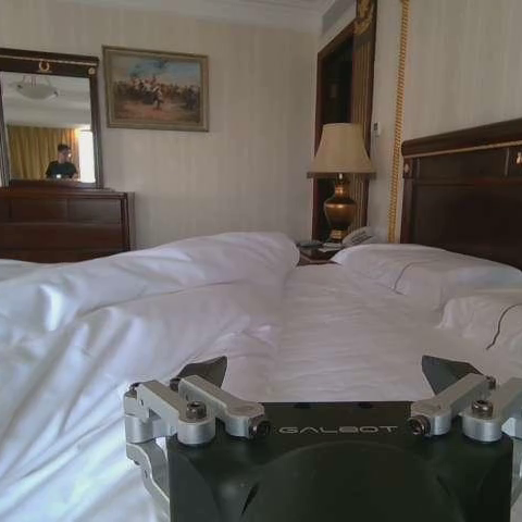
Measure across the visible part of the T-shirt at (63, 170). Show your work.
Actual span ≈ 21.0 cm
Edges: (47, 170), (76, 170)
Apparent span = 76 - 47 = 29 px
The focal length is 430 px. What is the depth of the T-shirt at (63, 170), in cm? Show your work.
Depth = focal length × actual span / apparent span = 430 × 21.0 / 29 = 311.4 cm
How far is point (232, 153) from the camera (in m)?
3.653
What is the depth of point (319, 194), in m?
3.786
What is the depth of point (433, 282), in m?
1.387
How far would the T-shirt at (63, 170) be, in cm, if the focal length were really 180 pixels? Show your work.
Depth = focal length × actual span / apparent span = 180 × 21.0 / 29 = 130.3 cm
